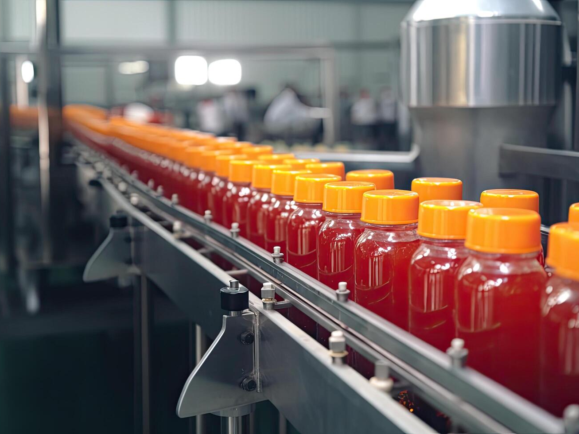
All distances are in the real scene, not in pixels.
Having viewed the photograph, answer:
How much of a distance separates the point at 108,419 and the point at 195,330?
104 cm

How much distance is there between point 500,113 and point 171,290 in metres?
0.81

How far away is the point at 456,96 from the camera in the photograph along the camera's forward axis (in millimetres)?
1476

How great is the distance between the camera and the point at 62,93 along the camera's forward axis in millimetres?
3170

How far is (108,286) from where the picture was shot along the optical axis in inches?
109

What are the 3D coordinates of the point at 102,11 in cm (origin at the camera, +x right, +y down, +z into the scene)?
(-329, -362, 1204)

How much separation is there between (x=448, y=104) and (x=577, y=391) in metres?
1.11

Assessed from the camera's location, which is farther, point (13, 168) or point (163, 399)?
point (13, 168)

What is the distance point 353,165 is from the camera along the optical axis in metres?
2.03

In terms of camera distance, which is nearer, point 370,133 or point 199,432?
point 199,432

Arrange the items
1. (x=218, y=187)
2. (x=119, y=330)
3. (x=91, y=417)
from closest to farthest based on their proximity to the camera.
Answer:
(x=218, y=187) < (x=91, y=417) < (x=119, y=330)

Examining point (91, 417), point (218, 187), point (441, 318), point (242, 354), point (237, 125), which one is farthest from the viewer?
point (237, 125)

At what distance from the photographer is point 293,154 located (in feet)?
4.47

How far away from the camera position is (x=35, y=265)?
3.85 metres

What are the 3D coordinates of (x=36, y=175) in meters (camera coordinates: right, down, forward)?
(-1.80, -0.29, 4.87)

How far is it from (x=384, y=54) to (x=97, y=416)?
1265cm

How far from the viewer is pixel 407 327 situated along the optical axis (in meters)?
0.65

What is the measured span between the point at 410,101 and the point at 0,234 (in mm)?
3819

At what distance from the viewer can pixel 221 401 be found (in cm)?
80

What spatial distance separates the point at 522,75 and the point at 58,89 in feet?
7.57

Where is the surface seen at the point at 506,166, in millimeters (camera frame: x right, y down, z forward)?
(478, -112, 1508)

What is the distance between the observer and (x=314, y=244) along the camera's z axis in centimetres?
81

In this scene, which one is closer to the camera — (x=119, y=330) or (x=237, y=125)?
(x=119, y=330)
